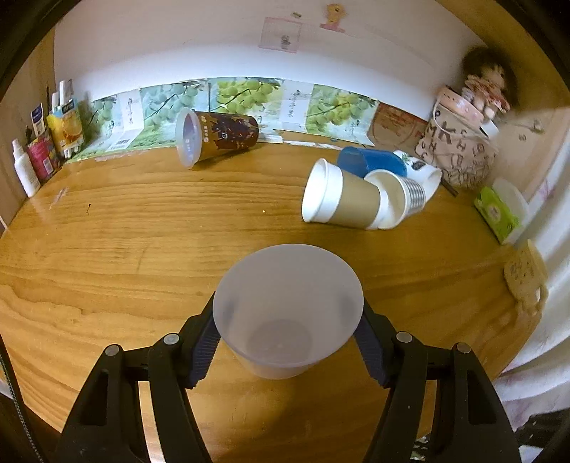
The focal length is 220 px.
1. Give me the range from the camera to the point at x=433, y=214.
12.4 inches
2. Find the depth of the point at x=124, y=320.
5.6 inches
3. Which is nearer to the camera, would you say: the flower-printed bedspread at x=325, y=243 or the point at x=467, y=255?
not found
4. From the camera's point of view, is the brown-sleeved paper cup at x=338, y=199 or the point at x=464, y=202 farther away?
the point at x=464, y=202
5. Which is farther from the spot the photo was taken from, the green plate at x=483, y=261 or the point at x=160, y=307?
can't see any green plate
